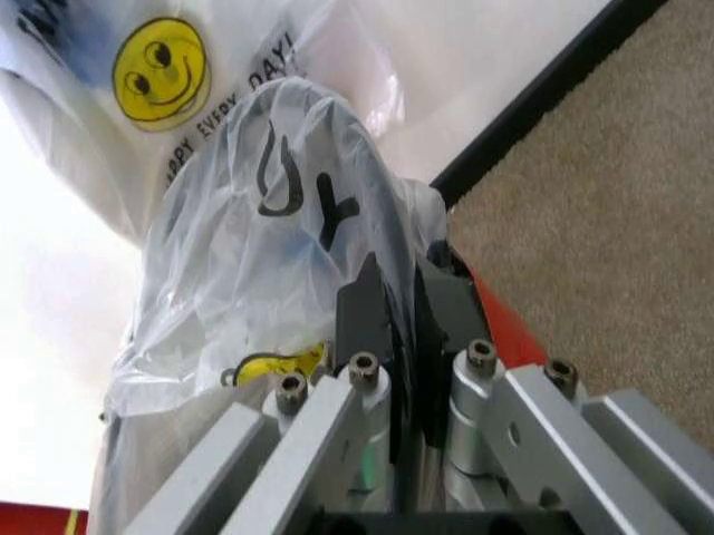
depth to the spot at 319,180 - 5.4 in
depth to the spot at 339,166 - 5.2 in
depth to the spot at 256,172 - 6.2 in
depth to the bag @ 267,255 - 6.2 in
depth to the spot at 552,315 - 15.9 in
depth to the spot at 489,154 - 19.6 in
